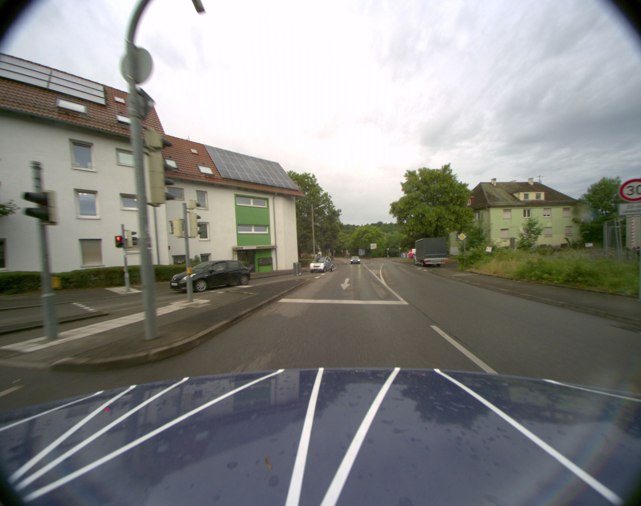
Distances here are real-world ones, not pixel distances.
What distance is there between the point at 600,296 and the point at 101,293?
65.5 ft

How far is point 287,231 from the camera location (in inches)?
1015

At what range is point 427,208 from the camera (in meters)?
29.1

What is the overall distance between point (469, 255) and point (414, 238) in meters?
22.7

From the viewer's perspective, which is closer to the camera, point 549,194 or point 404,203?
point 404,203

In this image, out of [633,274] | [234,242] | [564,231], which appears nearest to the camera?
[633,274]

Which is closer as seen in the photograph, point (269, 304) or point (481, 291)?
point (269, 304)

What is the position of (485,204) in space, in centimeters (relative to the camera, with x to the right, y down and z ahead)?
(2424, -749, 3338)

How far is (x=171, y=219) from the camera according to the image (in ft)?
58.8

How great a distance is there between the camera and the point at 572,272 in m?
8.10

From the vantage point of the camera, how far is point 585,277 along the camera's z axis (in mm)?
7744

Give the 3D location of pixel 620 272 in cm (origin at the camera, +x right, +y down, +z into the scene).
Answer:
(974, 55, 733)

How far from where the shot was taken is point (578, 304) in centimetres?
638

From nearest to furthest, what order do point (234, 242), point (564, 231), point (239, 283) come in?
point (239, 283), point (234, 242), point (564, 231)

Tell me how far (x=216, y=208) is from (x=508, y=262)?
22.3 metres

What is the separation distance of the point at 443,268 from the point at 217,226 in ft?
73.6

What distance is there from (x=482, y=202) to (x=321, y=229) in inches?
1048

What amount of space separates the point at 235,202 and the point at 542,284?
22024 millimetres

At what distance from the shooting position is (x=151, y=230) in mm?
14646

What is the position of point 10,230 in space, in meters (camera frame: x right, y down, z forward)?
(-15.09, -1.23, 10.92)

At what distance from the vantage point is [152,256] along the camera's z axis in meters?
14.7

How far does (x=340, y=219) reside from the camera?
149 feet

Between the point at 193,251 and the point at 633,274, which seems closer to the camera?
the point at 633,274
